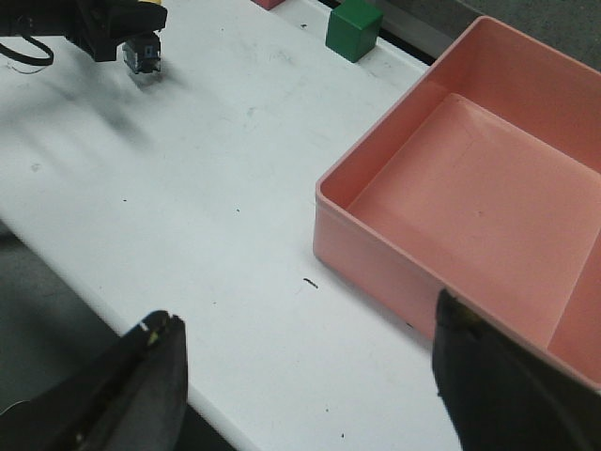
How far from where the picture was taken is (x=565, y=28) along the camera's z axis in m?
0.517

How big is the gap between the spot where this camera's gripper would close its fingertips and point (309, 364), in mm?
283

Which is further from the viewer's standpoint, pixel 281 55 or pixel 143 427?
pixel 281 55

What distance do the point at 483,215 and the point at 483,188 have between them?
36mm

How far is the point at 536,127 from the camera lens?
0.542 meters

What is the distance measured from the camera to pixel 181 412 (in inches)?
4.42

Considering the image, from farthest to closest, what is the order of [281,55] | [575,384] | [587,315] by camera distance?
[281,55], [587,315], [575,384]

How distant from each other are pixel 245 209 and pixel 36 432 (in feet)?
1.298

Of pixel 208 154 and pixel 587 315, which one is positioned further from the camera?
pixel 208 154

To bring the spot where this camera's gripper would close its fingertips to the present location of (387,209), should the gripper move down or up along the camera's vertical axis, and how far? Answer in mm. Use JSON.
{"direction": "up", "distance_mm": 38}

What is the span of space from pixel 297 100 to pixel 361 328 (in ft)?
0.920

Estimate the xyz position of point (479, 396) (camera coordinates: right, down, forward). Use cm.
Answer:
(3.5, 3.5, 9.0)

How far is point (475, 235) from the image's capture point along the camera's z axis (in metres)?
0.468

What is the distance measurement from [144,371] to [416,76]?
56.9 cm

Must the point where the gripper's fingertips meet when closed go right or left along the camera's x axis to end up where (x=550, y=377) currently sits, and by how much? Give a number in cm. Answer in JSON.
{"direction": "right", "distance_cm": 3.9}

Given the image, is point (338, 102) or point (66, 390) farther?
point (338, 102)

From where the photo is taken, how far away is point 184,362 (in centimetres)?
11.6

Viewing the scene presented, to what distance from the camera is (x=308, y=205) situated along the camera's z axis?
469 mm

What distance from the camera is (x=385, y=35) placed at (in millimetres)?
624

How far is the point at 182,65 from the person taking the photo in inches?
21.88

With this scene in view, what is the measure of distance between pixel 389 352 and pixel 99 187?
0.312 metres

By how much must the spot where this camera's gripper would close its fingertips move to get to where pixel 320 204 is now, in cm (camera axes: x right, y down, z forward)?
(1.5, -4.0, 24.1)

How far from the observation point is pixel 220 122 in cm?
51.5

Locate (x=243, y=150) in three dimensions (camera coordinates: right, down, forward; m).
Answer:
(-0.058, -0.069, 0.498)

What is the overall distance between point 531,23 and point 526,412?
55.2cm

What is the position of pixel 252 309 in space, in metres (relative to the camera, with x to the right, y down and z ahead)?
(-0.040, 0.083, 0.404)

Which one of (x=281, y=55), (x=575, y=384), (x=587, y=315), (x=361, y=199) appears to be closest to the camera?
(x=575, y=384)
